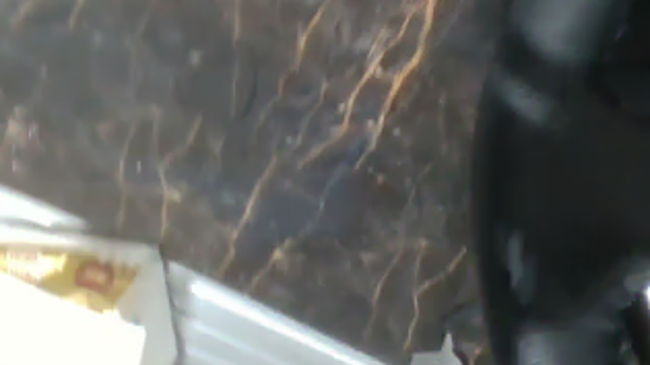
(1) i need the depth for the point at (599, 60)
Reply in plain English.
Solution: The picture puts the point at (599, 60) at a depth of 231 mm.
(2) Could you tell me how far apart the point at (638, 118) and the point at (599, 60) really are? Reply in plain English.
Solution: The direct distance between the point at (638, 118) and the point at (599, 60) works out to 18 mm.
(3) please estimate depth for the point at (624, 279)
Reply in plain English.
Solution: Along the camera's viewing axis, the point at (624, 279) is 216 mm out.
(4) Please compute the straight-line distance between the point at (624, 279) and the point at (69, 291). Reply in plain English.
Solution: The 3D distance between the point at (624, 279) and the point at (69, 291) comes to 333 mm.
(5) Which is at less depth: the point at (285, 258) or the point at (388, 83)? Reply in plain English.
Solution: Weighing the point at (285, 258) against the point at (388, 83) for camera distance, the nearer is the point at (388, 83).
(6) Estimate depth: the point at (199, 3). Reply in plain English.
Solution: Looking through the camera, the point at (199, 3) is about 419 mm away.
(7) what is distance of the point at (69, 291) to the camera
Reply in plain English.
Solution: Along the camera's viewing axis, the point at (69, 291) is 483 mm out.
